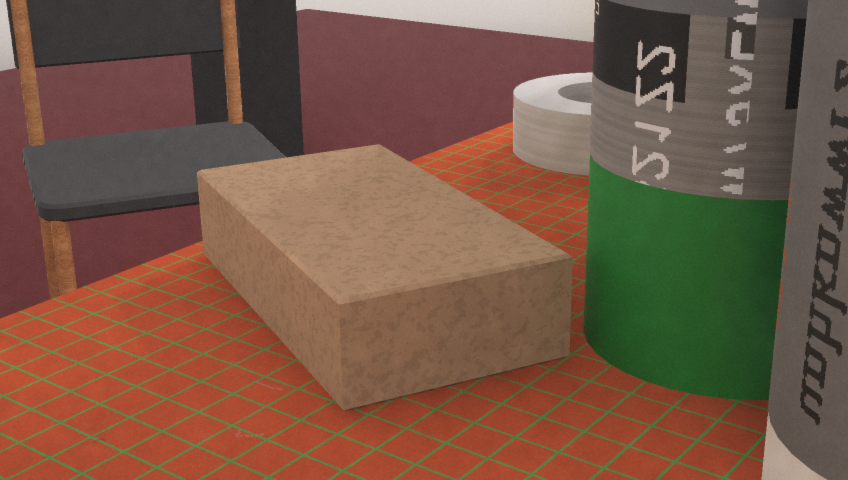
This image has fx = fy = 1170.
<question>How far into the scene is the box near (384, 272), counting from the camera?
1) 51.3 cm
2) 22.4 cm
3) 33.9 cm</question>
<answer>2)</answer>
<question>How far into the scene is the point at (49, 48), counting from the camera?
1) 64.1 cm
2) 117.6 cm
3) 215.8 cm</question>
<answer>3)</answer>
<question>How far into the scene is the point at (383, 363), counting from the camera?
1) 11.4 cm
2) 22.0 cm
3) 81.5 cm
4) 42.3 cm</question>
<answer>2)</answer>
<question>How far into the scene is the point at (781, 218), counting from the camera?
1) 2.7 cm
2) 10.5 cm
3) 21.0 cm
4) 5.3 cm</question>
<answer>3)</answer>
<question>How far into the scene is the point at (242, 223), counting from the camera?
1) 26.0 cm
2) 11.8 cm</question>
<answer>1)</answer>
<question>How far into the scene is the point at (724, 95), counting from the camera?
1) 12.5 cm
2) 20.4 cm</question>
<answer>2)</answer>
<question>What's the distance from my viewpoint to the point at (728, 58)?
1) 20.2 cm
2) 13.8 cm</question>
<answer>1)</answer>
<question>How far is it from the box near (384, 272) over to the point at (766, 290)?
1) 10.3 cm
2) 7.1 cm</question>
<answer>2)</answer>
